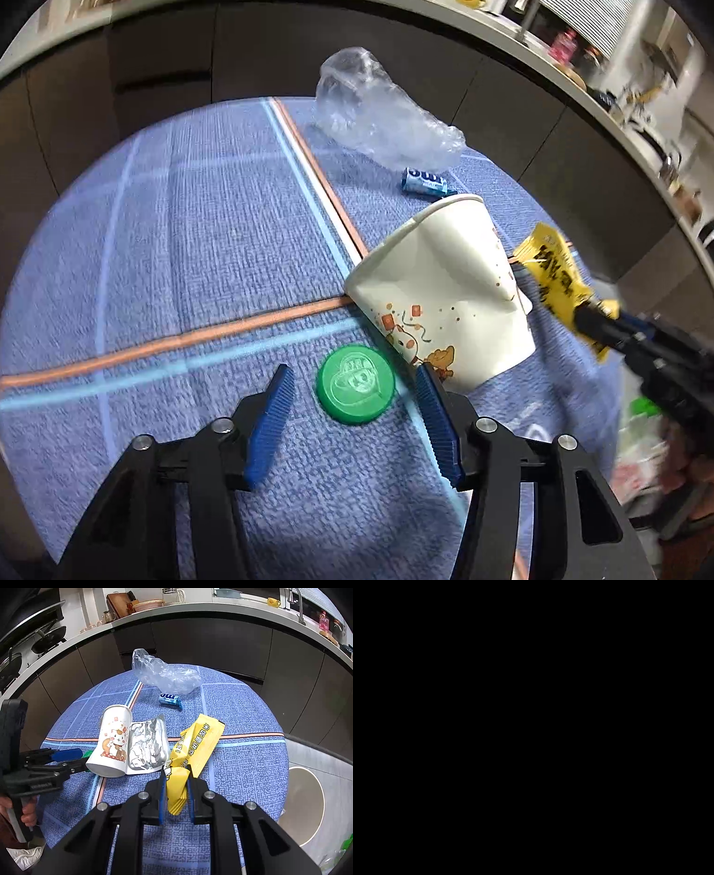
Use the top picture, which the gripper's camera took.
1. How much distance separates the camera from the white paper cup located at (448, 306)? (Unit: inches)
Maybe 5 inches.
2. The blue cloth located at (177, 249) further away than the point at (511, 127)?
no
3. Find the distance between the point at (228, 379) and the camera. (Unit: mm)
It's roughly 118 millimeters from the lens.
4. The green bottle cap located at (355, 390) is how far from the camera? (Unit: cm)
I'd say 12 centimeters.
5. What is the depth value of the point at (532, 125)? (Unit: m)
Estimated at 0.66 meters.
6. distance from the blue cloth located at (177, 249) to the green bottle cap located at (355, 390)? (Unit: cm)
About 13 centimeters.
